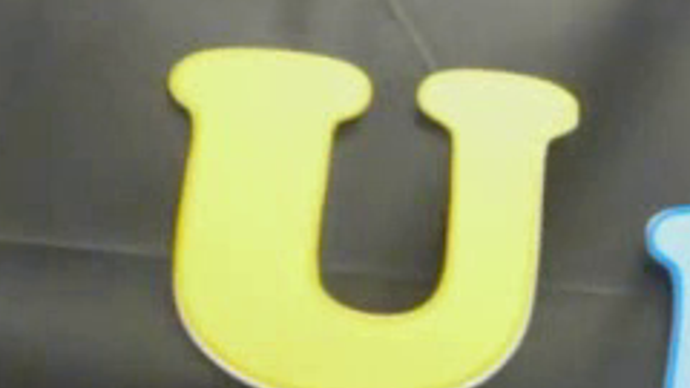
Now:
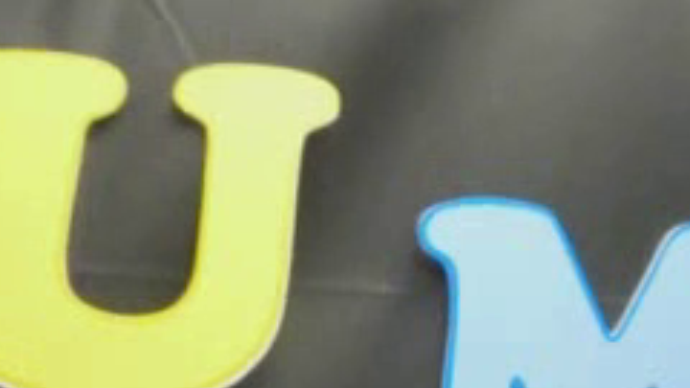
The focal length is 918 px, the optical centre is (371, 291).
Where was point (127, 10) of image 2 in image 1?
[363, 12]
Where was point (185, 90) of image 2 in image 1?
[429, 95]
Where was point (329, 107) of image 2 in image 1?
[569, 116]
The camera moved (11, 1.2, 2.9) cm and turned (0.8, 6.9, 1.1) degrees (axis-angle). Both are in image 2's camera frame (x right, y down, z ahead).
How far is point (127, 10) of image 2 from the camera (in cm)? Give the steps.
Same point in image 1: (363, 12)
Lens distortion: too large to triangulate
Depth ≈ 77.1 cm
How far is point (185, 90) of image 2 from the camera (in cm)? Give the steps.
Same point in image 1: (429, 95)
Lens distortion: too large to triangulate
Depth ≈ 76.0 cm
